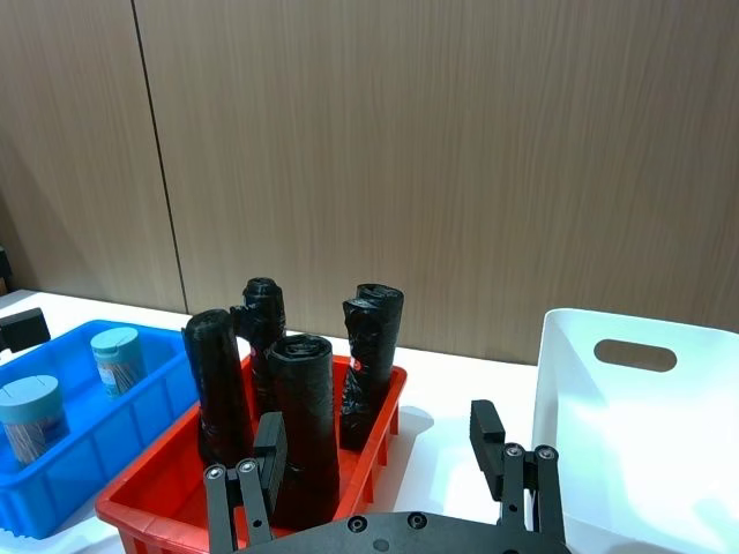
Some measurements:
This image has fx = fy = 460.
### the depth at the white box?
roughly 444 millimeters

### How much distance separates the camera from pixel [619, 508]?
roughly 397 millimeters

